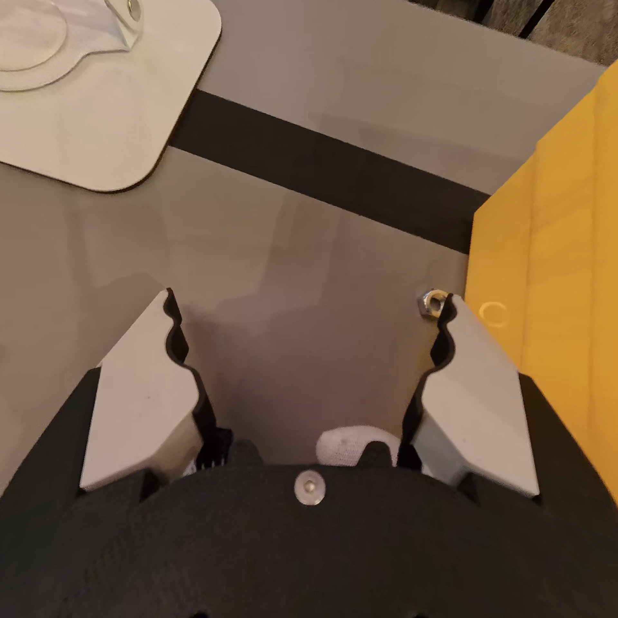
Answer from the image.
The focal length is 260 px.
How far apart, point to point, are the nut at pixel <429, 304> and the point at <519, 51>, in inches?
approx. 8.6 in
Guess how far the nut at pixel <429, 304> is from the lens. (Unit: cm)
approx. 15.8 cm
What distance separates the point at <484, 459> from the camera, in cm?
approx. 5.8 cm
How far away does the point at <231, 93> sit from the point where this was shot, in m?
approx. 0.179 m
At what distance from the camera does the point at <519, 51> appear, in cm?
approx. 19.9 cm
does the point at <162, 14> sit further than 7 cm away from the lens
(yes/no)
yes
